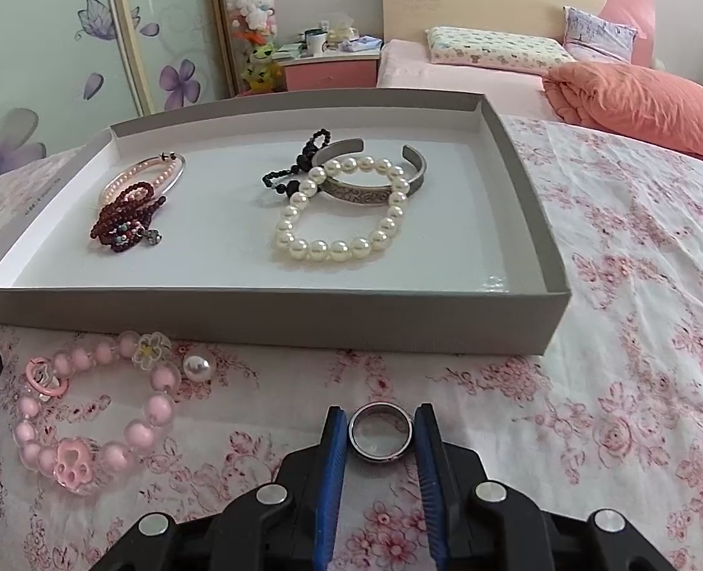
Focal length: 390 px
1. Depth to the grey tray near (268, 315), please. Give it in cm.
13.4 cm.
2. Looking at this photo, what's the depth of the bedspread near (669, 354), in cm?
It's roughly 13.0 cm from the lens.
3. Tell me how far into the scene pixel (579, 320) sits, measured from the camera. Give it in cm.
Its depth is about 14.9 cm.
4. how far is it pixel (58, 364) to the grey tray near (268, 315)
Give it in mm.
I'd say 113 mm.
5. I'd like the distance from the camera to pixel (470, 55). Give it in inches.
The camera is 54.5 in from pixel (470, 55).
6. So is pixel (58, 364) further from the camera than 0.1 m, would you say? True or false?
true
